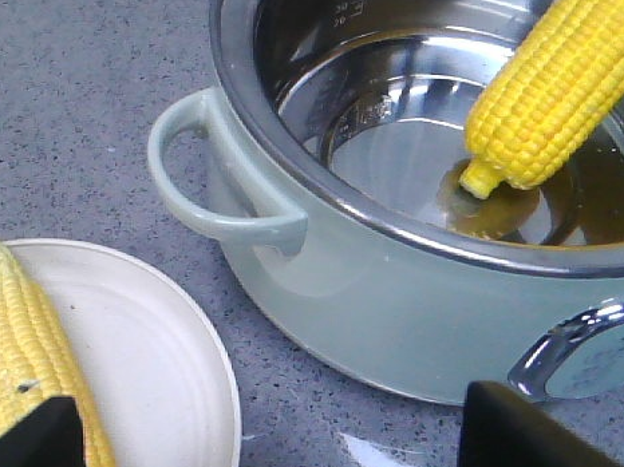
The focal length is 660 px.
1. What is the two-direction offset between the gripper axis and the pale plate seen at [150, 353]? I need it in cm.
Move the gripper 5.6cm to the left and 8.7cm down.
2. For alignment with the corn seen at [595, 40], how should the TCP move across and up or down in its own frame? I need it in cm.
The in-plane displacement from the gripper axis to the corn seen at [595, 40] amounts to 14.3cm to the right and 5.6cm up.
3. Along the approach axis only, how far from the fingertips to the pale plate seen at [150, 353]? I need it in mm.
Approx. 185mm.
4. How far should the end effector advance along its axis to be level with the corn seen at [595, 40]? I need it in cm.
20.3cm from the fingertips.
